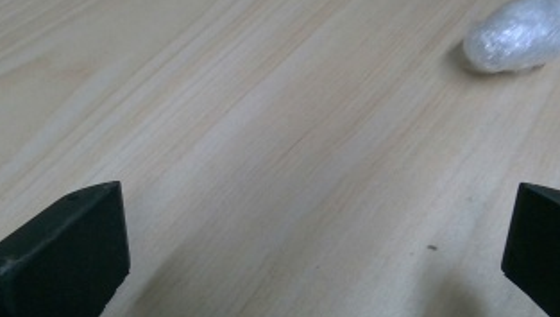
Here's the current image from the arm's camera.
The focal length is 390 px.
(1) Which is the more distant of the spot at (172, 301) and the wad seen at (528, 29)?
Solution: the wad seen at (528, 29)
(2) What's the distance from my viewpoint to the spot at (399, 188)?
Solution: 11.9 centimeters
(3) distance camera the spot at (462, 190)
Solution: 11.9 centimeters
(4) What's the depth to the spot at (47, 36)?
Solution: 14.7 centimeters
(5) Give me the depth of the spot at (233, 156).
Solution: 12.3 centimeters
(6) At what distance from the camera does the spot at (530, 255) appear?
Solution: 7.9 centimeters
